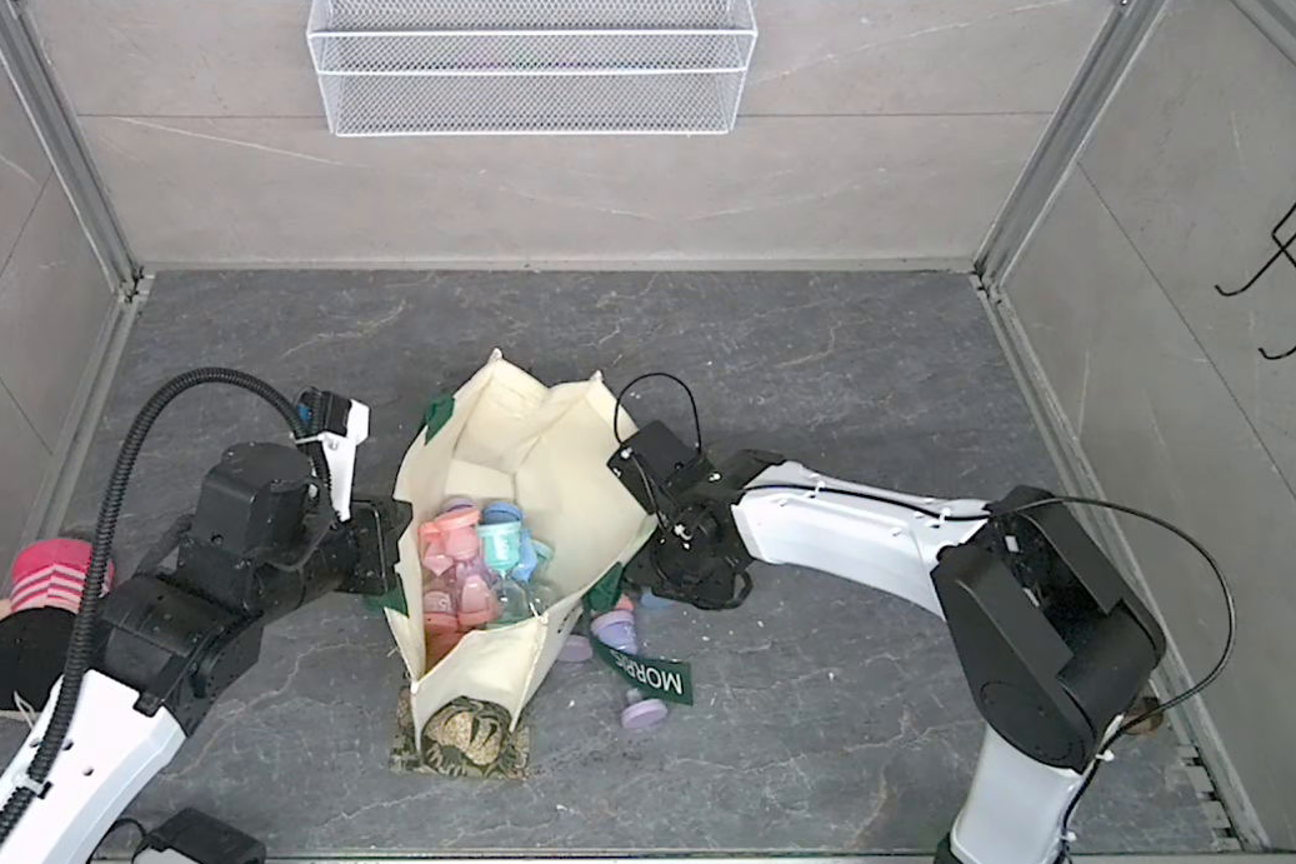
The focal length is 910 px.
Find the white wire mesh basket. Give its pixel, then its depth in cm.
(620, 66), 95.6 cm
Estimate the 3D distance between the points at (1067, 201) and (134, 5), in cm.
112.5
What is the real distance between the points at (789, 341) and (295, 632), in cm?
68.7
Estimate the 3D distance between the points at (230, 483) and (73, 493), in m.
0.617
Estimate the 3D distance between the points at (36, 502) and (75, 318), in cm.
24.3
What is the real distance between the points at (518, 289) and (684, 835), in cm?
67.3
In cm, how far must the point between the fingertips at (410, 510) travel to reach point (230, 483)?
23.7
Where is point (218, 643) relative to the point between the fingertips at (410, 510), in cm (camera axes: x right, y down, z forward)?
-8.0, 3.1, -24.0
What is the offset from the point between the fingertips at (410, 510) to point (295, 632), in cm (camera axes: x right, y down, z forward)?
-13.5, 15.2, 16.5
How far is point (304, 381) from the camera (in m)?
1.118
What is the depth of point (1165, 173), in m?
0.966
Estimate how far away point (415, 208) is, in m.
1.191
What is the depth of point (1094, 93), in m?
1.037
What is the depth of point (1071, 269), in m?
1.135
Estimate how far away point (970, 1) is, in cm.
98.0
